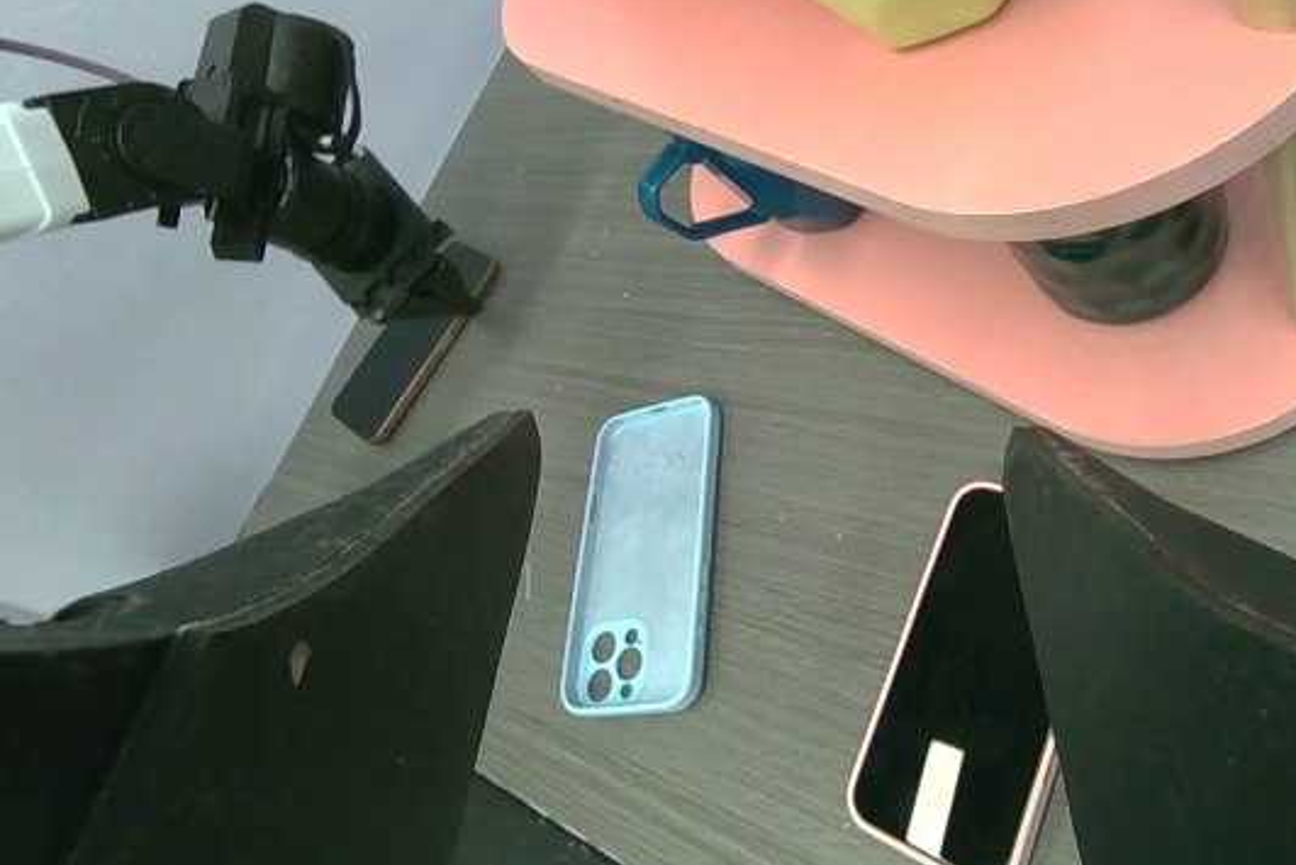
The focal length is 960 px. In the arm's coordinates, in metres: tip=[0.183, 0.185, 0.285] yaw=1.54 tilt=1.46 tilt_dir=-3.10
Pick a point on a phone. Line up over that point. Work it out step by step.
Phone: at (646, 547)
Going straight down, the gripper lands at: (1164, 735)
Offset right in the picture ≈ -0.242 m
Offset up in the picture ≈ 0.113 m
Picture right, in the arm's axes = (cos(yaw), sin(yaw)) = (cos(1.54), sin(1.54)) = (0.031, 1.000)
Picture up, in the arm's axes = (-sin(yaw), cos(yaw)) = (-1.000, 0.031)
Move = offset right × picture right + offset up × picture up = -0.242 × (0.031, 1.000) + 0.113 × (-1.000, 0.031) = (-0.121, -0.238) m
Goal = tip + move = (0.183, 0.185) + (-0.121, -0.238) = (0.062, -0.053) m
Distance to move = √((-0.121)² + (-0.238)²) = 0.267 m
Lined up to begin with (within 0.02 m)? 0.267 ≥ 0.02, so no
